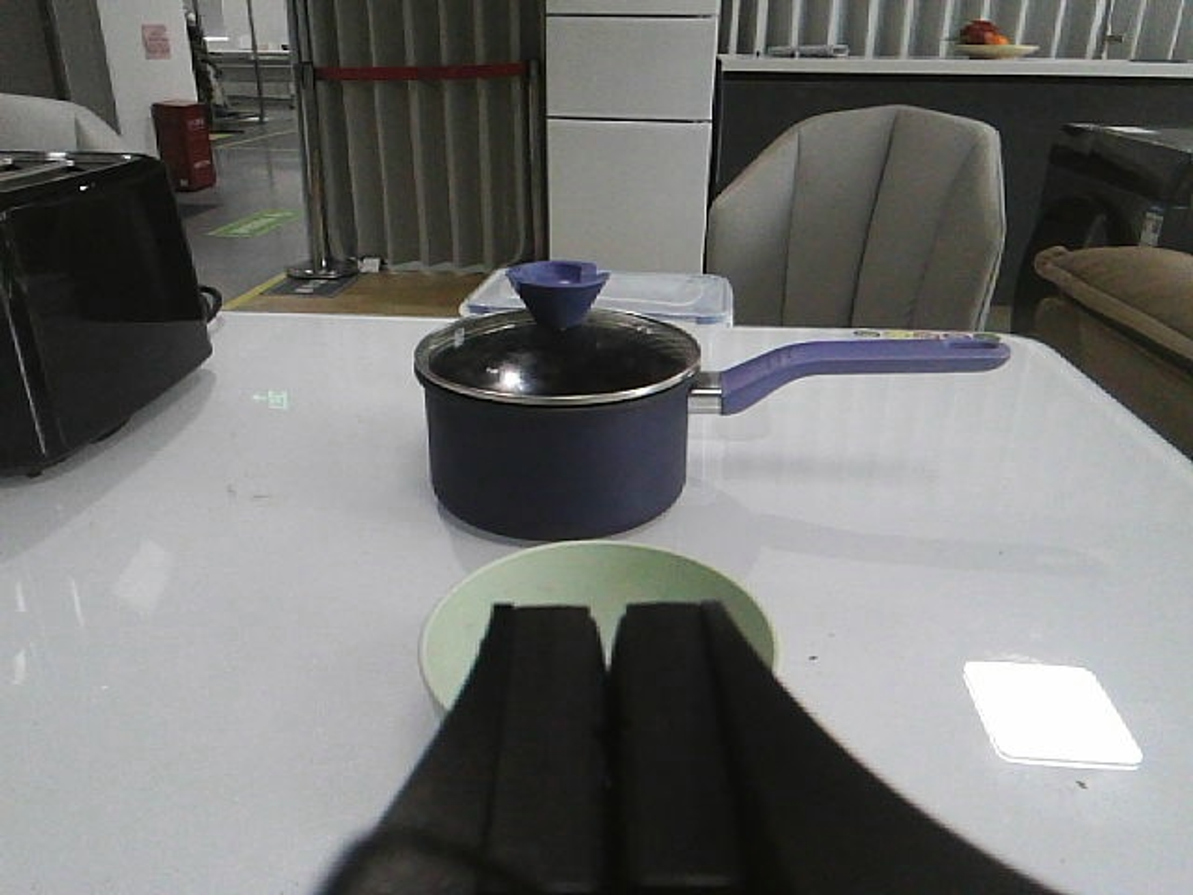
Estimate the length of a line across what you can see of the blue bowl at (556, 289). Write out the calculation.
Real span ≈ 4.2 cm
Edges: (558, 261), (558, 329)
Span in pixels = 329 − 261 = 68 px
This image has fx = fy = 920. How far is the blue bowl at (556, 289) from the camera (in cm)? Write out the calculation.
Depth = focal length × real span / span in pixels = 920 × 4.2 / 68 = 56.8 cm
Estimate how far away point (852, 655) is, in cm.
43.9
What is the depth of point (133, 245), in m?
0.661
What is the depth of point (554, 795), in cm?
7.9
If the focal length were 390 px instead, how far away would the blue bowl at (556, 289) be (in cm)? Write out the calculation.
Depth = focal length × real span / span in pixels = 390 × 4.2 / 68 = 24.1 cm
